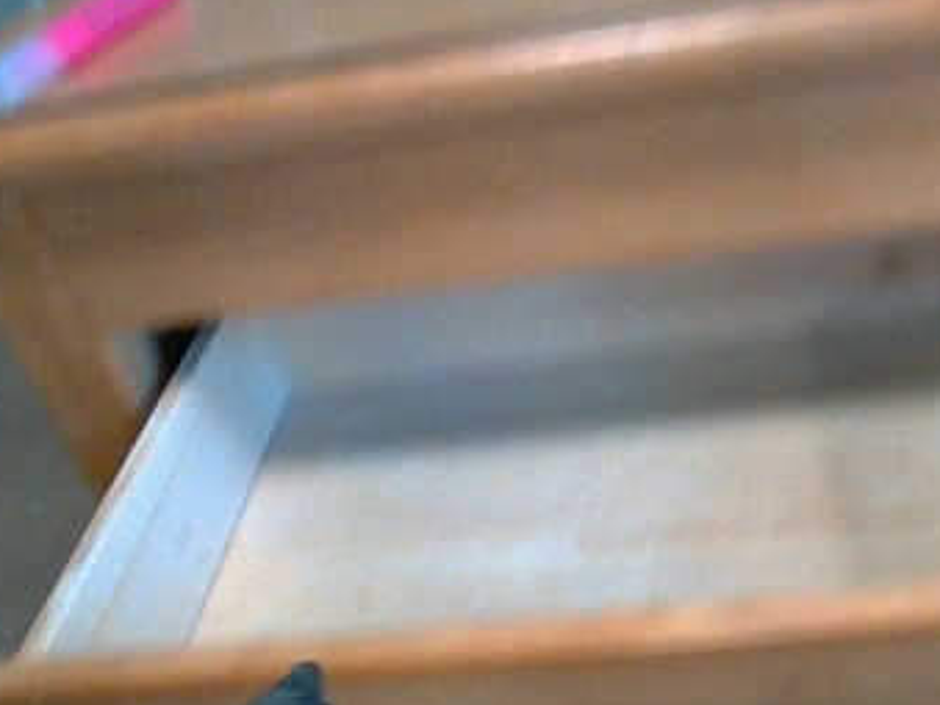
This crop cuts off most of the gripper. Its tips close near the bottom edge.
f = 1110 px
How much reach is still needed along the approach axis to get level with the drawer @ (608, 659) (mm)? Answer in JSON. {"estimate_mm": 131}
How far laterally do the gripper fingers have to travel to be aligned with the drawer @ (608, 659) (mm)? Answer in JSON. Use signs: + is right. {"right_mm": -2}
